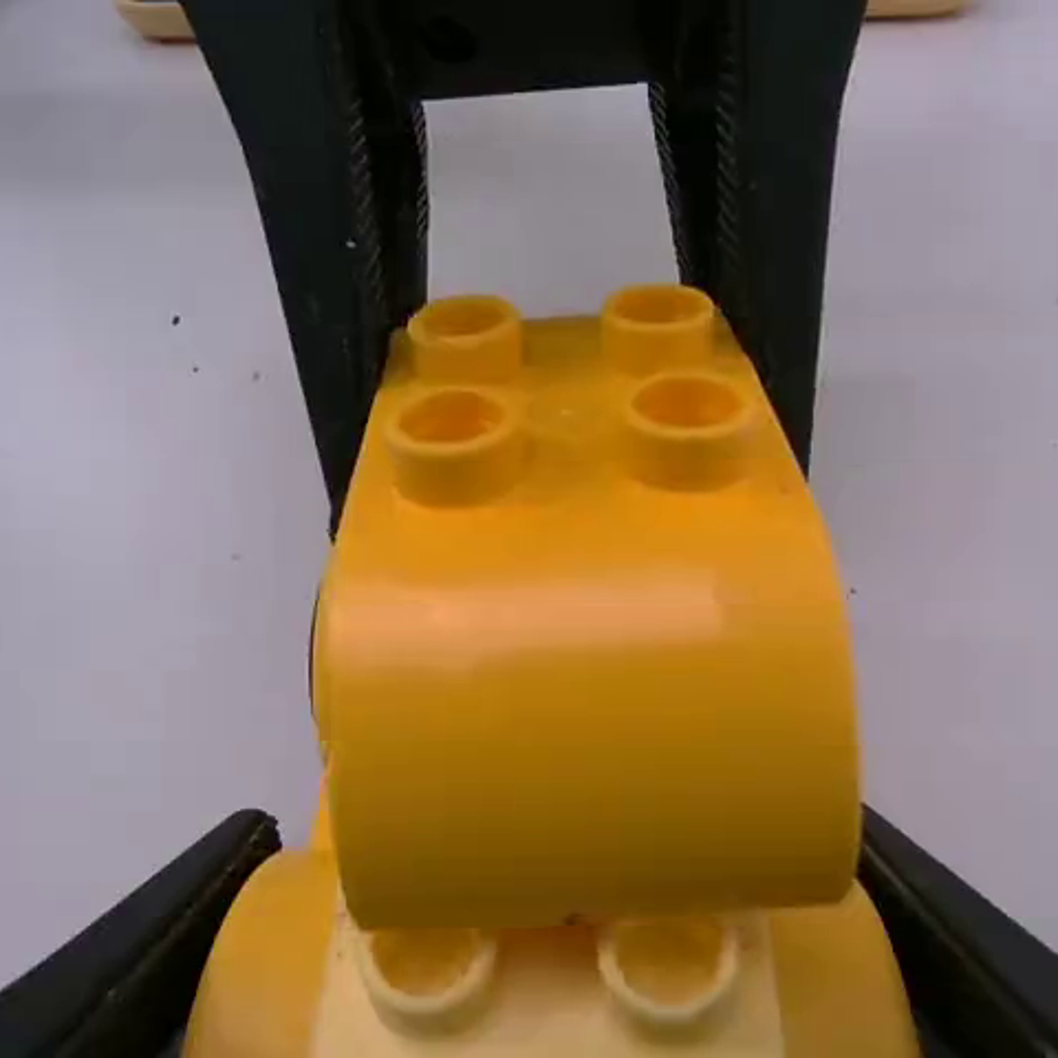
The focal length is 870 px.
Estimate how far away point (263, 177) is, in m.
0.074
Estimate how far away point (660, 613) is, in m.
0.057
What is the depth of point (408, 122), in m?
0.122
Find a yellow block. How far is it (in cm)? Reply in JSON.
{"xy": [585, 673], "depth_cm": 5.6}
